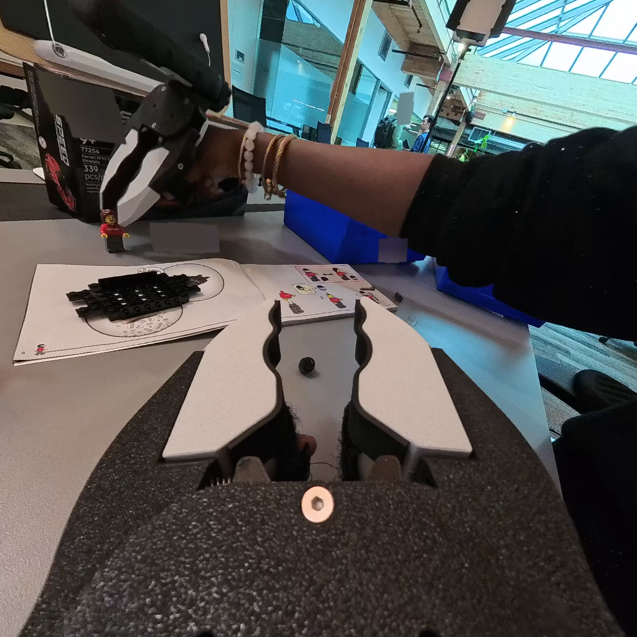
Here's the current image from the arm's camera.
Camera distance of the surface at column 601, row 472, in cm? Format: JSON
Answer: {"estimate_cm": 20.6}
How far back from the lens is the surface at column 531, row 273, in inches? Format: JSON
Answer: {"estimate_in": 9.8}
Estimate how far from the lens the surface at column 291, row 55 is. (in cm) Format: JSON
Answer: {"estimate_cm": 453.5}
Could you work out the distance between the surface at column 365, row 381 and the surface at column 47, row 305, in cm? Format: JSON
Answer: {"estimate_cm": 26.2}
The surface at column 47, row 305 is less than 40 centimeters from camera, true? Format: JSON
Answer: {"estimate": true}
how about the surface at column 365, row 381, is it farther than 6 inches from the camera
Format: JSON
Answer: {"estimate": false}
